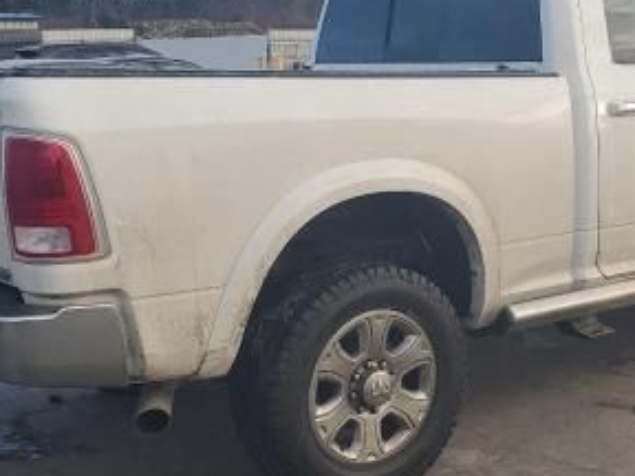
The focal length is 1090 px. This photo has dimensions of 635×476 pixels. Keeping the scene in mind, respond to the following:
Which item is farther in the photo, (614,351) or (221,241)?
(614,351)

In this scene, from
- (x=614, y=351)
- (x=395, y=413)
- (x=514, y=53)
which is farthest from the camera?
(x=614, y=351)

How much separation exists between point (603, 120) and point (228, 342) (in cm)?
175

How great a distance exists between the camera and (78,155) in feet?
10.0

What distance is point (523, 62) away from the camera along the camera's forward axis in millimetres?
4368

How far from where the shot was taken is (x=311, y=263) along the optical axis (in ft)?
12.1

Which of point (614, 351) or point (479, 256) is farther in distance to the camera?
point (614, 351)

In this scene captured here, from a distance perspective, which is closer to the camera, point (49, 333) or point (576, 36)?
point (49, 333)

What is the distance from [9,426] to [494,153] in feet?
7.71

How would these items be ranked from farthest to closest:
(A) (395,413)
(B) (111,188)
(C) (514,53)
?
1. (C) (514,53)
2. (A) (395,413)
3. (B) (111,188)

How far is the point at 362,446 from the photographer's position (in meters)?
3.68

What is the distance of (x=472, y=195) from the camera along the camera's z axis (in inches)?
151

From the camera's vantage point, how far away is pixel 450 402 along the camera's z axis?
383 centimetres

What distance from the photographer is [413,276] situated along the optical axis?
3733 mm

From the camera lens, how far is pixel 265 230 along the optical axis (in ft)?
11.1

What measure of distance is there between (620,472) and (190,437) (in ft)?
5.68

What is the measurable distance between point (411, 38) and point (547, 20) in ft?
2.91

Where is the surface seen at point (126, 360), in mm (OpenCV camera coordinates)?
(-542, 352, 3228)

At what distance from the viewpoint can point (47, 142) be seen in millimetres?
3037

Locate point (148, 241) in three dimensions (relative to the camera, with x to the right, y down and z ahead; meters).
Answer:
(-0.47, 0.01, 3.19)

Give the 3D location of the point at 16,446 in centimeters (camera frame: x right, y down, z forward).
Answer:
(-118, 82, 449)

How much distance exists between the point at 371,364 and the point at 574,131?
1223 millimetres

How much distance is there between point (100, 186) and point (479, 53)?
2.10 metres
